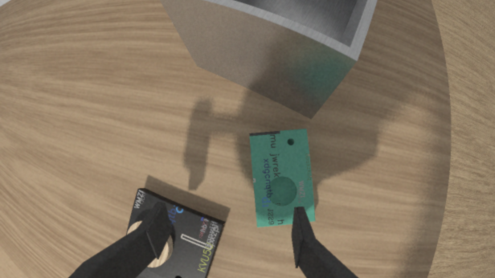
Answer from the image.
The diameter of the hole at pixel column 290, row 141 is 5 millimetres.
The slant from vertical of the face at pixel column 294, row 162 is 90°.
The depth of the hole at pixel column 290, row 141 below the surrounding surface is 6 millimetres.
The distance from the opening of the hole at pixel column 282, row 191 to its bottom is 5 millimetres.
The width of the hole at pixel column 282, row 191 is 19 millimetres.
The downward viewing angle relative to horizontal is 79°.
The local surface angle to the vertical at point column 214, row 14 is 0°.
